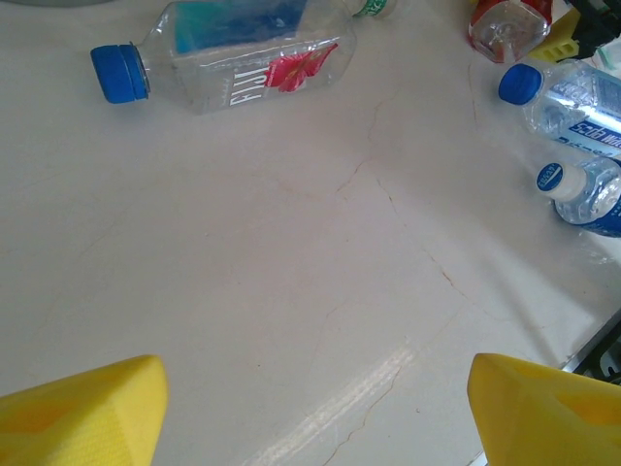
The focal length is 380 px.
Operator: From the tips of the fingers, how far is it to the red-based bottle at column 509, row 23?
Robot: About 35.6 centimeters.
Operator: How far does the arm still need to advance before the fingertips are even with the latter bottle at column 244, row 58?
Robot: About 17.4 centimeters.
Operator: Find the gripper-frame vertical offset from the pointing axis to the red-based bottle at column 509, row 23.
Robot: Up: 9.3 centimeters.
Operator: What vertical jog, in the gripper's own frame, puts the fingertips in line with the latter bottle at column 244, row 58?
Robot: Up: 6.7 centimeters.
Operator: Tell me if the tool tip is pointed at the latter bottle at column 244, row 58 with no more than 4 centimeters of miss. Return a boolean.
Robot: False
